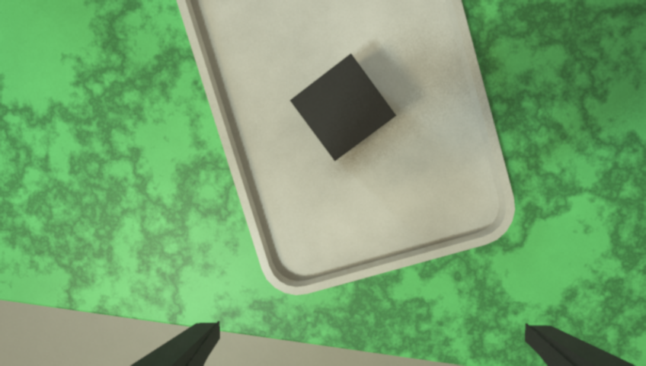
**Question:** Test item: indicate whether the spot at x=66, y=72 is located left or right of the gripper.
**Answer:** left

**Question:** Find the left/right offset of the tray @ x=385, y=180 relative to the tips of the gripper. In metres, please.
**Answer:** right: 0.02 m

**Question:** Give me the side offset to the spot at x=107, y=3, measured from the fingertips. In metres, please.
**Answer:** left: 0.15 m

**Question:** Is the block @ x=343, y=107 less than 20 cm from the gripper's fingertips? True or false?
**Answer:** true

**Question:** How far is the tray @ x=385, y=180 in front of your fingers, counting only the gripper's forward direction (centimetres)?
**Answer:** around 11 cm

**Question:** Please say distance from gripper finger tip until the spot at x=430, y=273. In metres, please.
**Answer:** around 0.13 m

